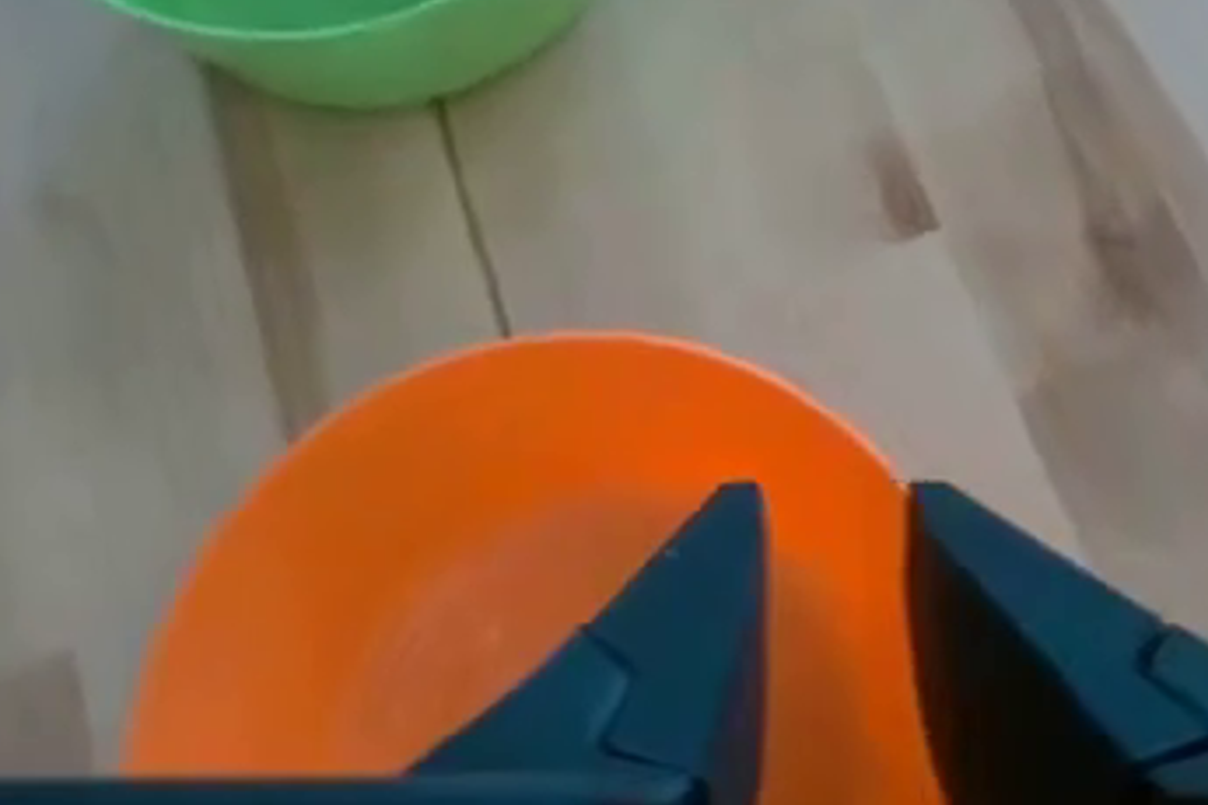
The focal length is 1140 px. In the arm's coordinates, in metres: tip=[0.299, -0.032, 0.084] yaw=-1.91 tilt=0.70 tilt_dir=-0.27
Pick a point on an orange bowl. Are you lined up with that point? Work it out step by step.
Orange bowl: pixel (425, 586)
Going straight down, the gripper lands at: (845, 624)
Error right in the picture: about -0.068 m
Error up in the picture: about 0.006 m
Picture right, in the arm's axes = (cos(yaw), sin(yaw)) = (cos(-1.91), sin(-1.91)) = (-0.333, -0.943)
Picture up, in the arm's axes = (-sin(yaw), cos(yaw)) = (0.943, -0.333)
Move = error right * picture right + error up * picture up = -0.068 * (-0.333, -0.943) + 0.006 * (0.943, -0.333) = (0.028, 0.062) m
Target = tip + move = (0.299, -0.032) + (0.028, 0.062) = (0.327, 0.030) m
Distance to move = sqrt(0.028^2 + 0.062^2) = 0.068 m
Lined up (within 0.02 m)? 0.068 >= 0.02, so no
